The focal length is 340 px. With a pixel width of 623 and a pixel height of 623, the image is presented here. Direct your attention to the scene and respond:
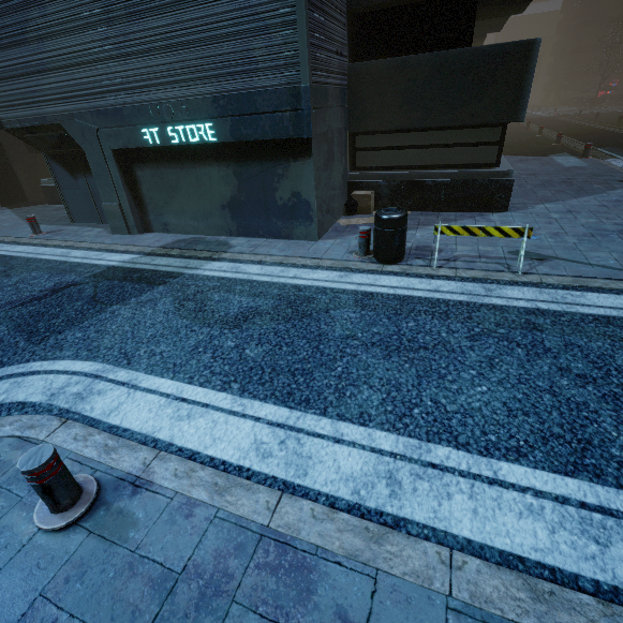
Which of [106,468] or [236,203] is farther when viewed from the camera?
[236,203]

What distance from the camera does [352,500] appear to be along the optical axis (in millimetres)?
2738

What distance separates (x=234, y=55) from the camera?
6.23m

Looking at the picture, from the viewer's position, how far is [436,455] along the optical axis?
3.01m

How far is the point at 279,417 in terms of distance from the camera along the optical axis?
11.4 ft

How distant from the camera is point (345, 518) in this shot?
2.57 meters

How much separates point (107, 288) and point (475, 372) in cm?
638

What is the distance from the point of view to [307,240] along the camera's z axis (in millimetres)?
7907

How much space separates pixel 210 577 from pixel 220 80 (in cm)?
763

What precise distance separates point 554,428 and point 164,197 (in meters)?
9.03

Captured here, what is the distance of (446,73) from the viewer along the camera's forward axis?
7.72m

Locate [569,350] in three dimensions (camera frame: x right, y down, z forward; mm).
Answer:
(2998, 446, 4095)

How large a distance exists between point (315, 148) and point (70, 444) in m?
6.44

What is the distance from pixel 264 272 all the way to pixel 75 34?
6565mm

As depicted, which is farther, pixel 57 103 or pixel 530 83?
pixel 57 103

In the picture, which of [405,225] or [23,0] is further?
[23,0]

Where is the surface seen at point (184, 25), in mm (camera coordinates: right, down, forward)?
(-2367, -5338, 6245)

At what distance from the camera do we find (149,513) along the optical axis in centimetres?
270

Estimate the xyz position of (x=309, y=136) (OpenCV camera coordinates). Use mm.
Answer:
(-51, -3269, 6364)

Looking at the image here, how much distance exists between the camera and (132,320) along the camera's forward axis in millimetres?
5357

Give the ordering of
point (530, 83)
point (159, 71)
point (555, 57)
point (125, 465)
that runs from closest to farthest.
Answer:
point (125, 465), point (159, 71), point (530, 83), point (555, 57)

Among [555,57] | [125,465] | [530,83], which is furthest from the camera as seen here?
[555,57]

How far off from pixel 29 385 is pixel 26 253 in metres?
6.57
